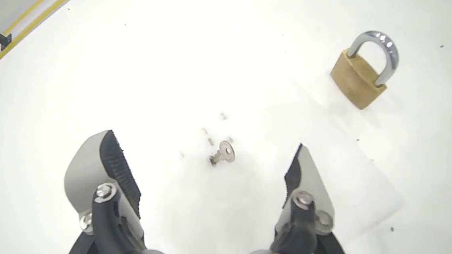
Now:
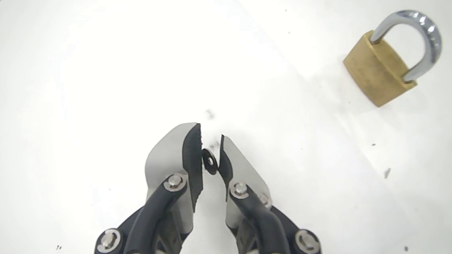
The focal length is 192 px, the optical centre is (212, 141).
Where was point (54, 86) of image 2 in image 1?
[90, 95]
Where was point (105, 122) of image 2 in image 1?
[133, 123]
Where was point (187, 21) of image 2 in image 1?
[203, 44]
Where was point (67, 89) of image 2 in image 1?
[101, 97]
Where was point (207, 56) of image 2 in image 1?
[219, 70]
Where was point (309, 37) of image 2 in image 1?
[303, 55]
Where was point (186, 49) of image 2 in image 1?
[202, 65]
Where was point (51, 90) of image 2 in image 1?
[87, 98]
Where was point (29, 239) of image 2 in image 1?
[58, 224]
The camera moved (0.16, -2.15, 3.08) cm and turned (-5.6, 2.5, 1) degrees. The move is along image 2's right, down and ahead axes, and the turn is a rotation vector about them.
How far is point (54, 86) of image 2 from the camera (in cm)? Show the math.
Match in image 1: (90, 95)
Lens distortion: too large to triangulate
Depth ≈ 20.7 cm
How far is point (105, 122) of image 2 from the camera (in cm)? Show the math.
Match in image 1: (133, 123)
Lens distortion: small
Corrected for the turn = (133, 123) rotated by (5.6, -2.5, -1) degrees = (121, 105)
Parallax in y = 105 - 122 = -17 px
Pixels from centre = 105 - 141 = -36 px
Depth = (focal length × move down - pixels from centre × move ahead) / parallax = (192 × (-2.15) - (-36) × 3.08) / (-17) = (-412.8 - (-110.88)) / (-17) = -301.92 / (-17) = 17.8 cm
